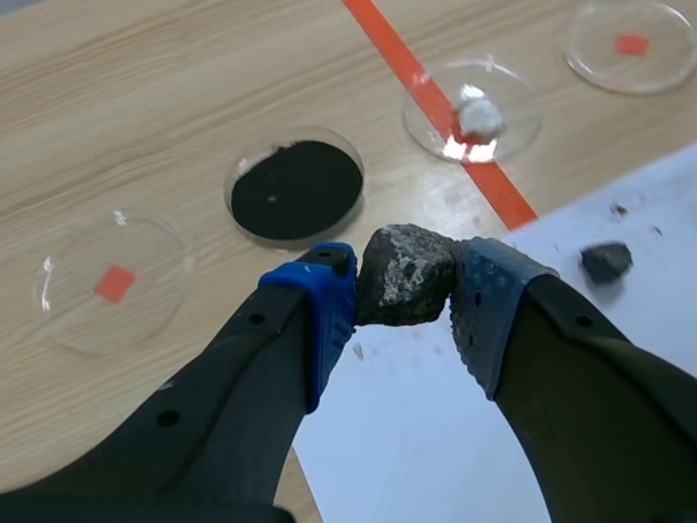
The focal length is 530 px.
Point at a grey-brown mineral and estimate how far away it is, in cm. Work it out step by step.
Pixel: (406, 273)
Edges: (402, 325), (410, 223)
Span in the image = √((410 − 402)² + (325 − 223)²) = 102 px
Physical span ≈ 2.7 cm
Distance from the camera = focal length × physical span / span in the image = 530 × 2.7 / 102 = 14.0 cm
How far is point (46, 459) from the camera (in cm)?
27.1
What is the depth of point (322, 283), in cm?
11.7
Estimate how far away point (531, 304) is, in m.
0.107
